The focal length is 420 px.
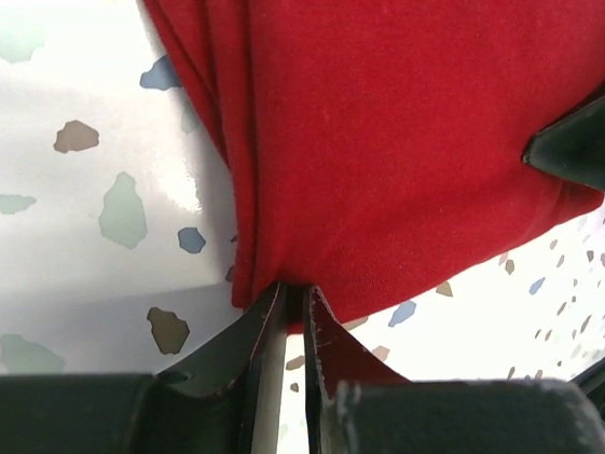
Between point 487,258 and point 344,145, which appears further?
point 487,258

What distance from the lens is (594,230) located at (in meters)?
0.309

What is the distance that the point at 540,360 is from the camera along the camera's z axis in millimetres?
327

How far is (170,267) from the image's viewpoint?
0.130 metres

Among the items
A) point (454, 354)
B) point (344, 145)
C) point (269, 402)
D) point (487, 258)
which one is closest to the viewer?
point (269, 402)

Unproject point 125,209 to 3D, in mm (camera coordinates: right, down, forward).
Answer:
(-49, -5, 117)

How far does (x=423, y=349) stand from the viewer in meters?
0.223

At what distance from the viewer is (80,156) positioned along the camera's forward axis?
0.107m

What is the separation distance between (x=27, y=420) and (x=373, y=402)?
26mm

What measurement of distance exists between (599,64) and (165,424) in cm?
24.3

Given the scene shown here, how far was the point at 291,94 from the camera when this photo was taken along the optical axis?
0.118 m

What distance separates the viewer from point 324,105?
0.127 meters

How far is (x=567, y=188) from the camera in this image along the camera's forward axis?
225 mm

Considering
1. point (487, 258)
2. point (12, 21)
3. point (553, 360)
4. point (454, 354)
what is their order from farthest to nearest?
point (553, 360)
point (454, 354)
point (487, 258)
point (12, 21)

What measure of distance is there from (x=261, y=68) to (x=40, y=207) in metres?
0.066

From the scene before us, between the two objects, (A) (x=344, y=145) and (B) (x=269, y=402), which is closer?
(B) (x=269, y=402)

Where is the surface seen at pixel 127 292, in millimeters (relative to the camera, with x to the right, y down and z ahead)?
(-51, 19, 124)

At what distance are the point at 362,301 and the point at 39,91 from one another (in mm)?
124

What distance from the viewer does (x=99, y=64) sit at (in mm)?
103

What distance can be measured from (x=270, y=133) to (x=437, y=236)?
9.3 centimetres

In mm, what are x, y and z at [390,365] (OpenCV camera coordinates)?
(45, 69, 210)

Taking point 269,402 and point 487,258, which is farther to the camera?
point 487,258

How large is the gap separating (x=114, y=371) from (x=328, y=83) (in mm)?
109
